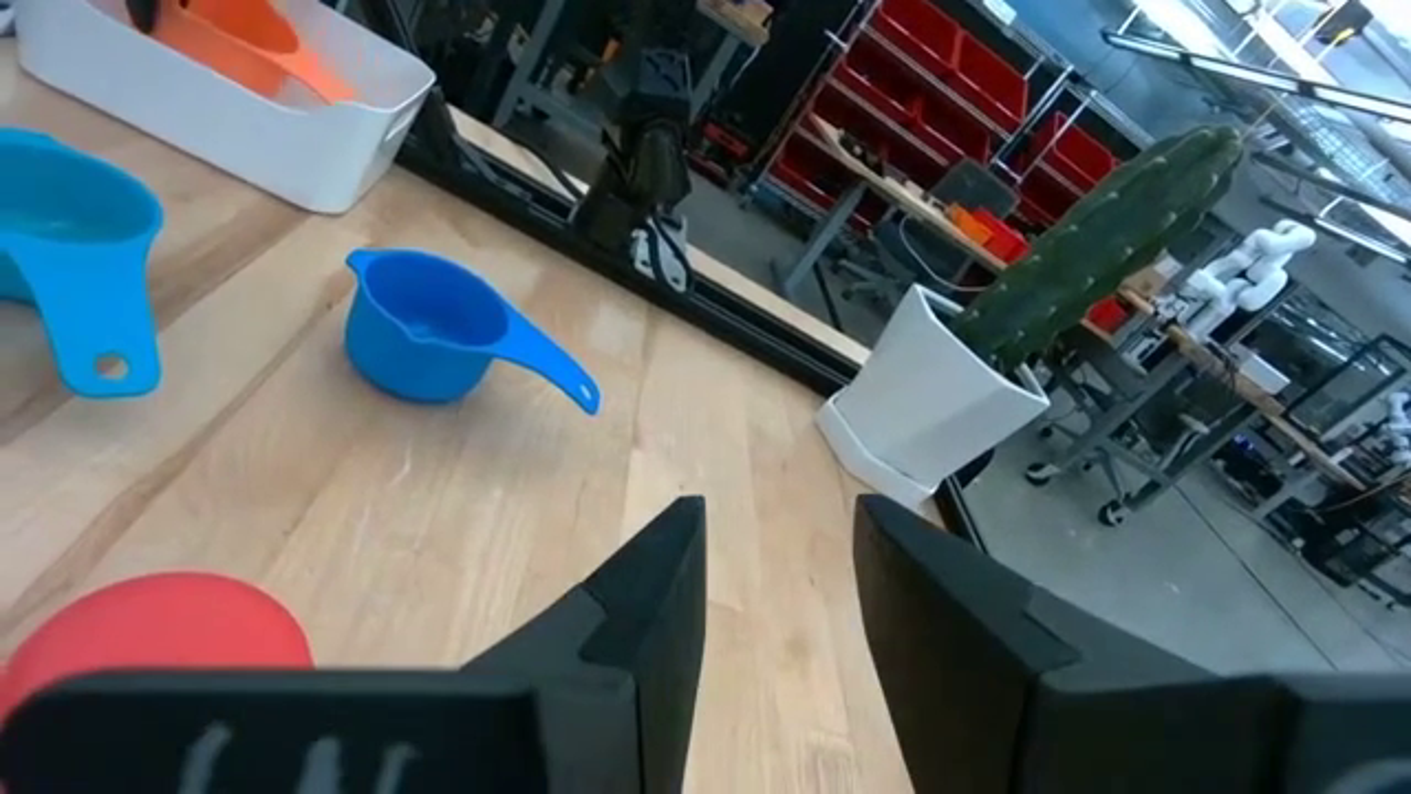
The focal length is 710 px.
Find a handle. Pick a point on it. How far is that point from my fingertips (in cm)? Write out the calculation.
Where the fingertips would meet: at (779, 522), depth ≈ 10.9 cm
Handle: at (525, 349), depth ≈ 37.3 cm
Ahead = object depth − fingertip depth = 37.3 − 10.9 = 26.4 cm
Right of the fingertips ≈ -10.7 cm
Down from the fingertips ≈ -4.5 cm
Straight-line distance = √(ahead² + right² + down²) = √(26.4² + (-10.7)² + (-4.5)²) = 28.8 cm
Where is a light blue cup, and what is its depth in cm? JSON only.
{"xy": [80, 212], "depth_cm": 30.8}
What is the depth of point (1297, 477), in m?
4.714
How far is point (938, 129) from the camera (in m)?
3.812
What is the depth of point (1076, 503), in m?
3.529
